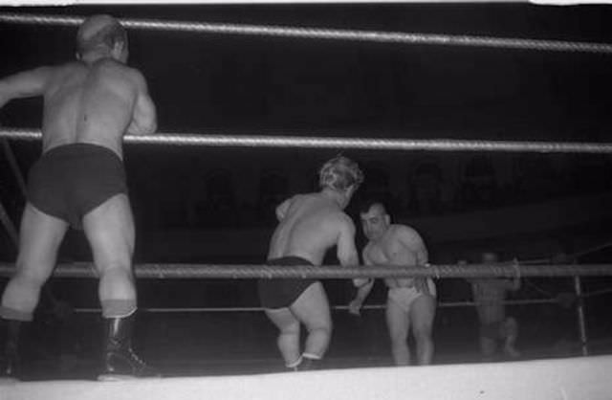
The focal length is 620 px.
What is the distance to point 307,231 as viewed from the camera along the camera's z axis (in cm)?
283

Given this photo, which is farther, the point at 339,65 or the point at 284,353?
the point at 339,65

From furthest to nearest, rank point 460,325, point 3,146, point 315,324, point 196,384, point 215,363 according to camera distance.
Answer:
1. point 460,325
2. point 215,363
3. point 315,324
4. point 3,146
5. point 196,384

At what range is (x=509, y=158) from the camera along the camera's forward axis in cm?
1263

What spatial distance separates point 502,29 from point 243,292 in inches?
296

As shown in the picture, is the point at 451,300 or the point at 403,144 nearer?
the point at 403,144

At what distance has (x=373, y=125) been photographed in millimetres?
13359

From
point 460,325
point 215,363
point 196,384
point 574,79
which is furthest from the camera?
point 574,79

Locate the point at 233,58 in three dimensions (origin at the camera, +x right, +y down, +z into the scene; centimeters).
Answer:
(-160, -313, 1374)

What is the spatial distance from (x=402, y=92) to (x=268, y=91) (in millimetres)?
2934

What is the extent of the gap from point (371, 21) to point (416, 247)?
10.4 metres

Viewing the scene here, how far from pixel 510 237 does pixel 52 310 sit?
9.56 metres

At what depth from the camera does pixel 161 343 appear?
10.8 meters

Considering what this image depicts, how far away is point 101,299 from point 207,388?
483 millimetres

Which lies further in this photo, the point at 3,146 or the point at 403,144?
the point at 3,146

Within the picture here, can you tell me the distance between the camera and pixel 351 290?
36.2ft

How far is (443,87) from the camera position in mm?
13359

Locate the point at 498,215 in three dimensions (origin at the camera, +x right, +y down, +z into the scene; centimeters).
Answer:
(347, 28, 1115)

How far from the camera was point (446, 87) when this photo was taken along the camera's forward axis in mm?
13344

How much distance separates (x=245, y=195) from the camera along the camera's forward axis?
13055 millimetres

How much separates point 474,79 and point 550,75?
4.96 feet

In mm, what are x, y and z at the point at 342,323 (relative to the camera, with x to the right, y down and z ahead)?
(660, 2219, 11109)

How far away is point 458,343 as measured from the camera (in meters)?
10.0
